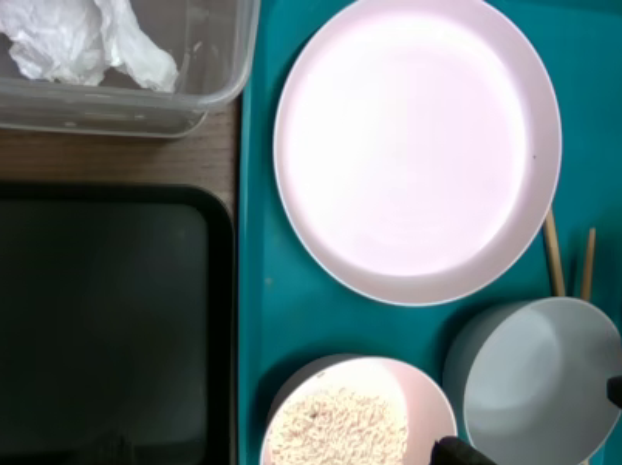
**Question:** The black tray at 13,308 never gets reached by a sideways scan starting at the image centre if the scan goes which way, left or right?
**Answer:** Right

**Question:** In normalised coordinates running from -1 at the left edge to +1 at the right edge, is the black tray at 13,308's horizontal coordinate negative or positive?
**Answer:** Negative

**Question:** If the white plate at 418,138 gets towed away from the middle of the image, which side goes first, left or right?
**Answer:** Right

